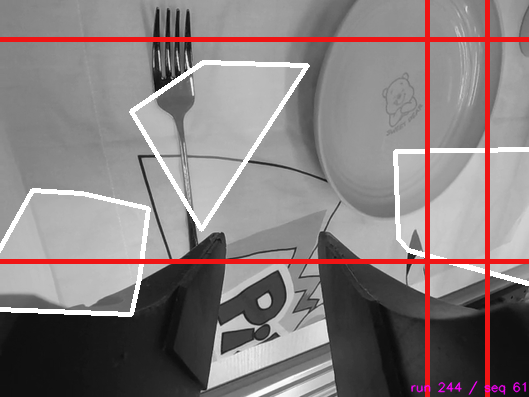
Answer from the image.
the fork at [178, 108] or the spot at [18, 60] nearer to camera the spot at [18, 60]
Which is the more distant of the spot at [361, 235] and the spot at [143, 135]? the spot at [361, 235]
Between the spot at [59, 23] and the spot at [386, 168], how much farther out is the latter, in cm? 13.7 cm
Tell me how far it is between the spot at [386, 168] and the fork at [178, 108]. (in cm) 19.2 cm
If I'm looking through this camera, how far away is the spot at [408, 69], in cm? 26.5 cm
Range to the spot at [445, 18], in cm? 25.9 cm
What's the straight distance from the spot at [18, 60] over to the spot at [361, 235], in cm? 28.6 cm
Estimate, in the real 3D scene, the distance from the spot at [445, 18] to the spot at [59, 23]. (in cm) 27.4 cm
